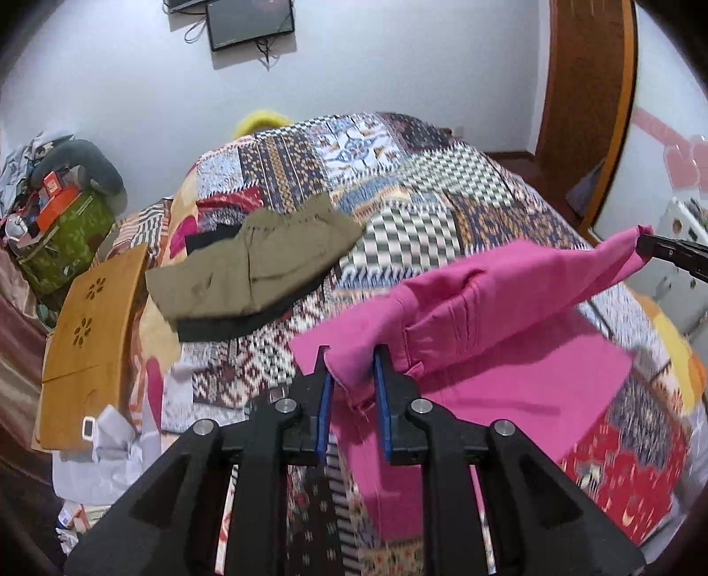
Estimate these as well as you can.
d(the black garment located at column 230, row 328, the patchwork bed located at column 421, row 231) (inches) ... 11.6
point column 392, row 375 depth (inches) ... 3.7
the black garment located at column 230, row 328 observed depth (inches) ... 13.9
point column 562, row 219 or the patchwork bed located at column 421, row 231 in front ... patchwork bed located at column 421, row 231
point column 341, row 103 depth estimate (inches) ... 49.1
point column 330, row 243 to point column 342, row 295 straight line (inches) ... 4.7
